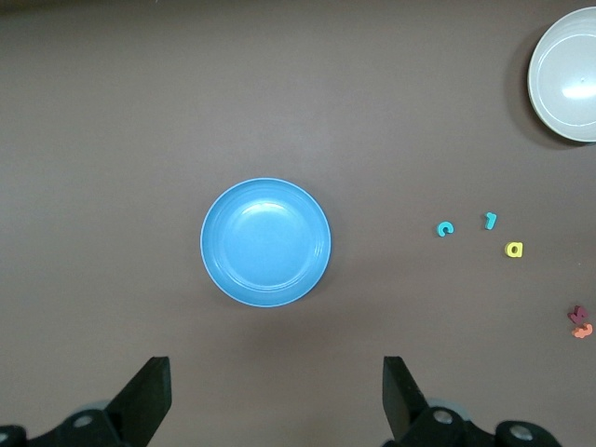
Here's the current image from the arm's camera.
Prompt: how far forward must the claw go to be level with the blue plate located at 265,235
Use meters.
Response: 0.406 meters in the pointing direction.

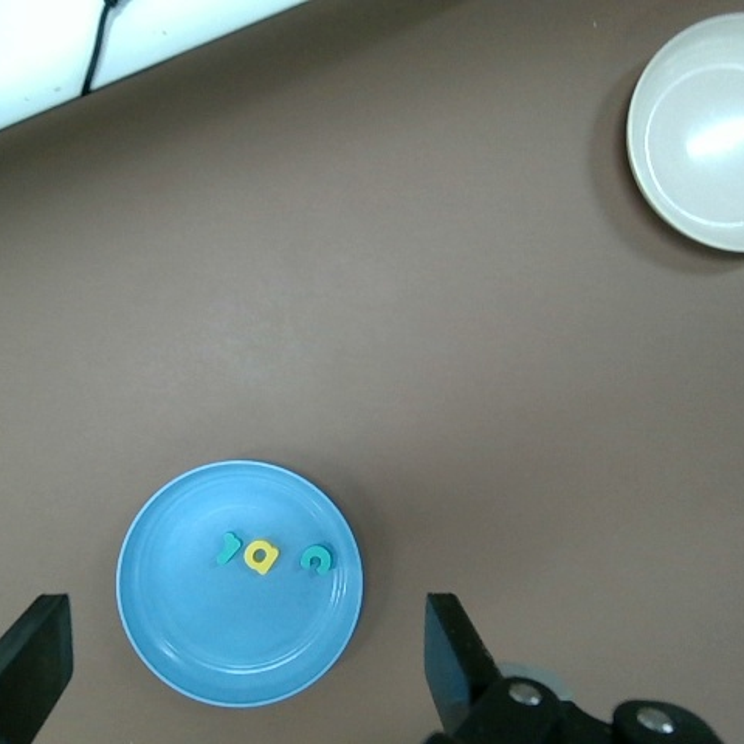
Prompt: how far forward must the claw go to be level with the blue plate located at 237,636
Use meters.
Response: 0.318 meters in the pointing direction.

